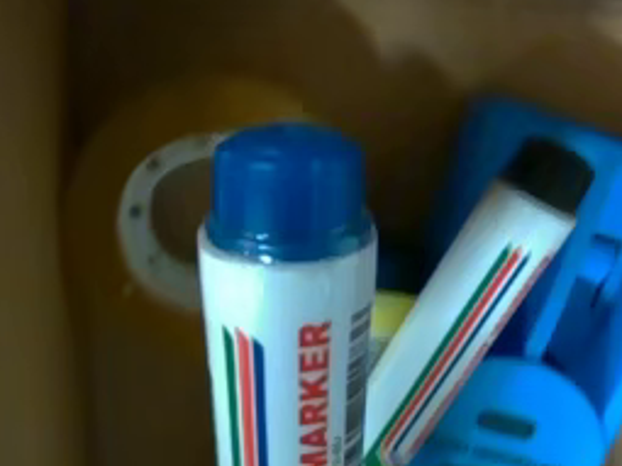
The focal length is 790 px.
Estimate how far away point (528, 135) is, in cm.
15.0
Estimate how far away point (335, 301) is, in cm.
7.1
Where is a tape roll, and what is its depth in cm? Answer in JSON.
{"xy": [137, 281], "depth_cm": 15.6}
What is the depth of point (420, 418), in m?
0.142
